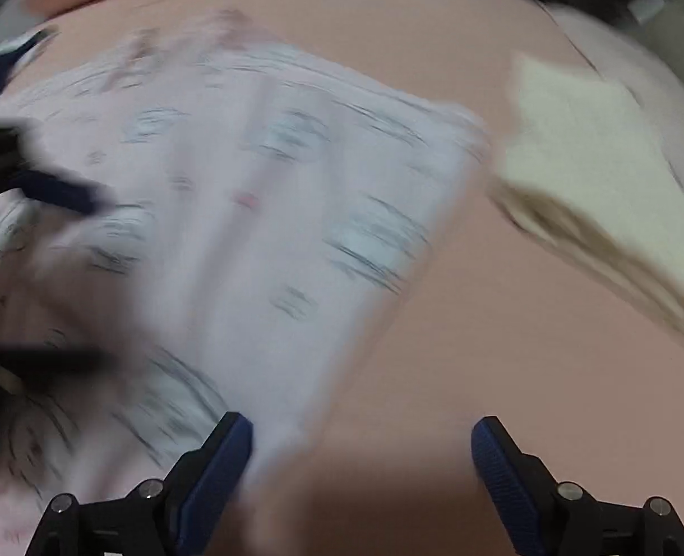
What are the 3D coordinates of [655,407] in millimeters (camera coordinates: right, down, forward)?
(138, 52, 97)

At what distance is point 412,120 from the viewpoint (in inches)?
6.09

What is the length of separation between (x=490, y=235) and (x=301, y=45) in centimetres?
17.5

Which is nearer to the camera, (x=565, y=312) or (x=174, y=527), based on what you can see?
(x=174, y=527)

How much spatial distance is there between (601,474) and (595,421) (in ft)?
0.07

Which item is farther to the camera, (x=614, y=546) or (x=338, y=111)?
(x=338, y=111)

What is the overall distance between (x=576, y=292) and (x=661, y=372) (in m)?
0.07

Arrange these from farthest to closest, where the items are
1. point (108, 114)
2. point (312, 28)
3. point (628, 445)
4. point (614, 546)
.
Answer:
point (312, 28) → point (108, 114) → point (628, 445) → point (614, 546)

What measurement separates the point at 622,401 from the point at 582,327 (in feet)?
0.12

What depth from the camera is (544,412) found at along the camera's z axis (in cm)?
9.6

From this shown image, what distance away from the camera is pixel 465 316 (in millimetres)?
109

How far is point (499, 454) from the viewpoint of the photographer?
0.08 metres

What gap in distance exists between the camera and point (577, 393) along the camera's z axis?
0.326 feet

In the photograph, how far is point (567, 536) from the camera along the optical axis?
0.04 meters

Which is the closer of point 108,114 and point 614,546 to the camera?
point 614,546

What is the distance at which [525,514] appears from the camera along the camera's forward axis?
59 mm

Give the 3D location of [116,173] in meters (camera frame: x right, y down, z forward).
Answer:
(-0.102, -0.050, 0.127)

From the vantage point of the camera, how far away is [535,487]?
0.209ft

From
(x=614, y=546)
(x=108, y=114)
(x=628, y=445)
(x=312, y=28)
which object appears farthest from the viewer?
(x=312, y=28)

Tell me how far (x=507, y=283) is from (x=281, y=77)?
0.509 ft

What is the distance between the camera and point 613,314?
0.385ft

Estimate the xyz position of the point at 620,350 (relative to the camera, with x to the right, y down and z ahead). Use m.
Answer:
(0.118, 0.027, 0.109)

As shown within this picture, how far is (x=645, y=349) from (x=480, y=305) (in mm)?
93
